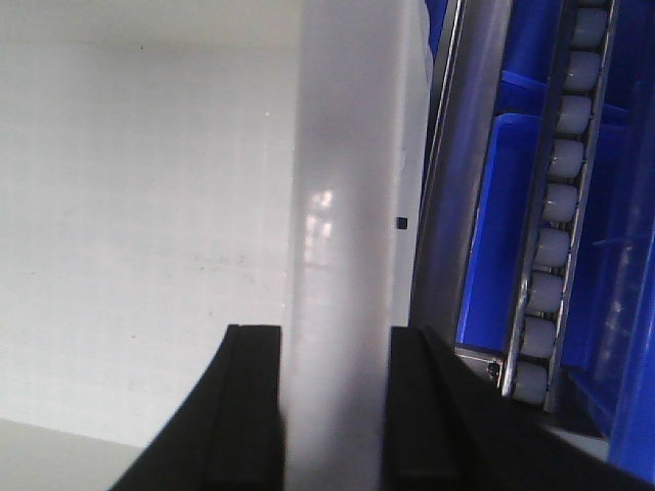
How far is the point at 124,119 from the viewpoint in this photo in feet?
1.043

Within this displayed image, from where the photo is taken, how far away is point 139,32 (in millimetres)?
296

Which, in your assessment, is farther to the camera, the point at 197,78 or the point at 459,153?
the point at 459,153

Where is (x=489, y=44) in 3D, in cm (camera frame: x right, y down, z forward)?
(12.4, -14.1, 38.7)

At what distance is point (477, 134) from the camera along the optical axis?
386 millimetres

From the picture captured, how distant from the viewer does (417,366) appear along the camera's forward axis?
0.097m

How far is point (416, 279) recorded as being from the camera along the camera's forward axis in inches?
14.60

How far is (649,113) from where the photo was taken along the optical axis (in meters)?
0.338

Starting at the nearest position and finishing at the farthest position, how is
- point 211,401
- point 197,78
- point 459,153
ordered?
point 211,401 → point 197,78 → point 459,153

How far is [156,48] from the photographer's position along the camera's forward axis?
312 millimetres

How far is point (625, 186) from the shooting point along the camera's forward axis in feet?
1.174

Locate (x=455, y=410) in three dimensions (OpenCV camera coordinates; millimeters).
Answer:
(20, 29, 81)

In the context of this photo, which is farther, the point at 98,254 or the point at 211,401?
the point at 98,254

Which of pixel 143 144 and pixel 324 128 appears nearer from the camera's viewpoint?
pixel 324 128

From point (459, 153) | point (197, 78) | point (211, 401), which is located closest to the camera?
point (211, 401)

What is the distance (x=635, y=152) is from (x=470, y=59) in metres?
0.135

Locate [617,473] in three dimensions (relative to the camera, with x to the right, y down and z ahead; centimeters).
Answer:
(3.7, 3.1, 6.5)

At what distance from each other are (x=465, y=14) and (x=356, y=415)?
382 millimetres

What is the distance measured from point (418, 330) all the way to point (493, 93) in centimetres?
31.8

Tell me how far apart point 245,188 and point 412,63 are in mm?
192

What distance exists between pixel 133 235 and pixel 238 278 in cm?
7.2

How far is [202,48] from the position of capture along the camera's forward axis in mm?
307

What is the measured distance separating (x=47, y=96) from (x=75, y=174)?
0.054 m
